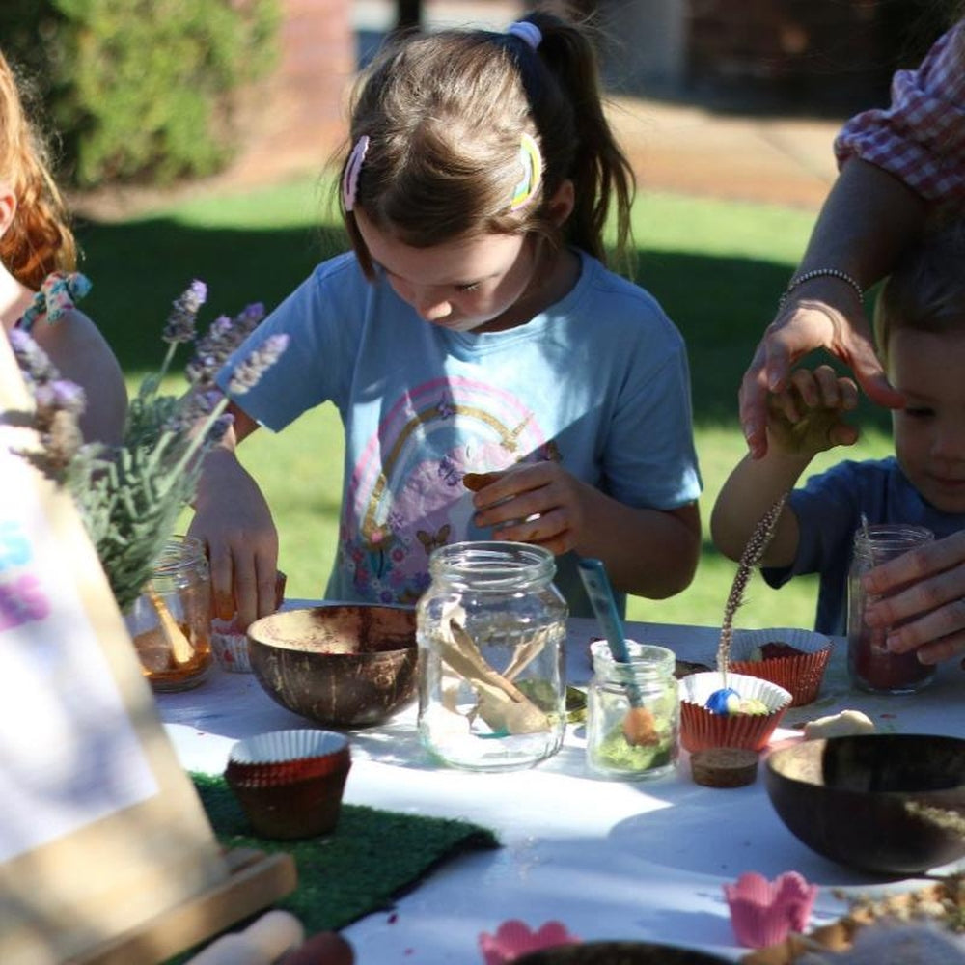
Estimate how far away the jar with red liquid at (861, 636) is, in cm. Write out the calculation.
Endpoints: (891, 525), (890, 693)
True size: about 11.2 cm
Size in pixels = sqrt((891 - 890)^2 + (693 - 525)^2) = 168 px
Focal length: about 2910 px
Depth = focal length * true size / size in pixels = 2910 * 11.2 / 168 = 194.0 cm
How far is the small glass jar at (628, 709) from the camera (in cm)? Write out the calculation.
Endpoints: (631, 640), (631, 778)
True size: about 8.5 cm
Size in pixels = 778 - 640 = 138 px
Depth = focal length * true size / size in pixels = 2910 * 8.5 / 138 = 179.2 cm
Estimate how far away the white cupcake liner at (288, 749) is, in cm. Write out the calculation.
Endpoints: (229, 756), (347, 738)
True size: about 7.1 cm
Size in pixels = sqrt((347 - 229)^2 + (756 - 738)^2) = 119 px
Depth = focal length * true size / size in pixels = 2910 * 7.1 / 119 = 173.6 cm
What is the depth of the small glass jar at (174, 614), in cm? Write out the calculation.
Endpoints: (174, 537), (178, 690)
True size: about 10.3 cm
Size in pixels = sqrt((178 - 174)^2 + (690 - 537)^2) = 153 px
Depth = focal length * true size / size in pixels = 2910 * 10.3 / 153 = 195.9 cm
